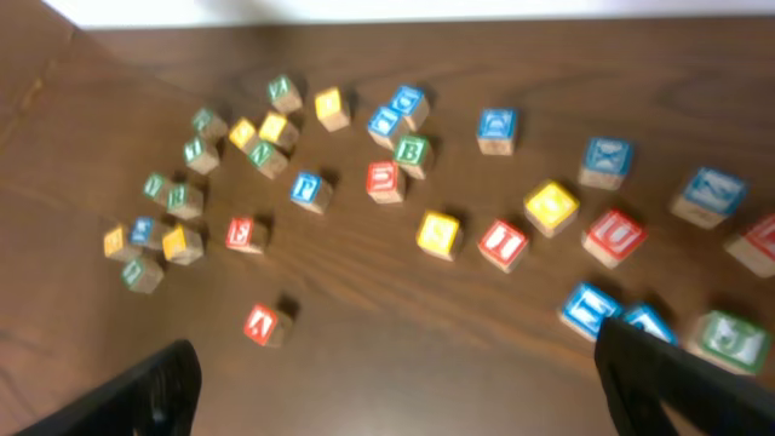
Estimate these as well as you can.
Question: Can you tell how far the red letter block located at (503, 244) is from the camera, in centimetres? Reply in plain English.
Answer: The camera is separated from the red letter block located at (503, 244) by 33 centimetres.

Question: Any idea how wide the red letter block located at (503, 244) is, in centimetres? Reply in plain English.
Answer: To grasp the red letter block located at (503, 244), the gripper must open about 3 centimetres.

